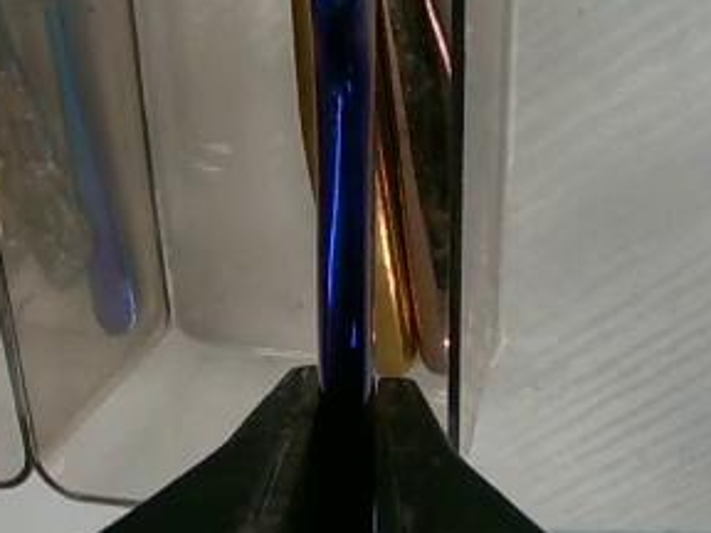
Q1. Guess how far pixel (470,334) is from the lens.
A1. 211 mm, roughly.

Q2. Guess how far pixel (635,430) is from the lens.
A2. 211 mm, roughly.

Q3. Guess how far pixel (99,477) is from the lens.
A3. 256 mm, roughly.

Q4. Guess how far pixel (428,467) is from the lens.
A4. 101 mm, roughly.

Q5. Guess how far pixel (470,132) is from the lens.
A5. 196 mm, roughly.

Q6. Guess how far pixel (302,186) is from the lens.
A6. 208 mm, roughly.

